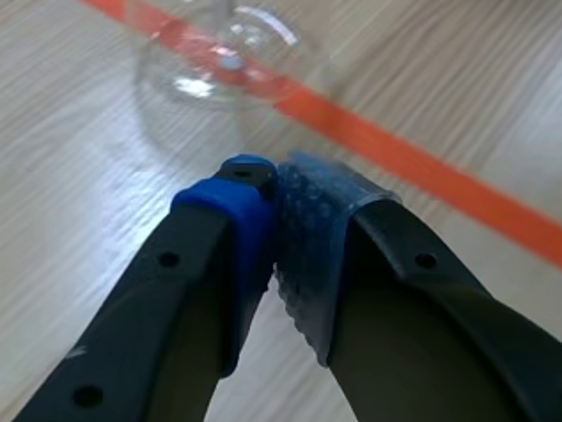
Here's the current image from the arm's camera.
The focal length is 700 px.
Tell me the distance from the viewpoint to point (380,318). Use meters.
about 0.098 meters

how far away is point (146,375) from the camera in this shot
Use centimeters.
about 7.2 centimeters

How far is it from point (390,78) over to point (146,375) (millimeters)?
about 290 millimeters

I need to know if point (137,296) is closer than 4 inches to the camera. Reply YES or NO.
YES

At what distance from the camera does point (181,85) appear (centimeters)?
about 30.5 centimeters

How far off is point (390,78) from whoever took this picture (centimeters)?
about 34.1 centimeters

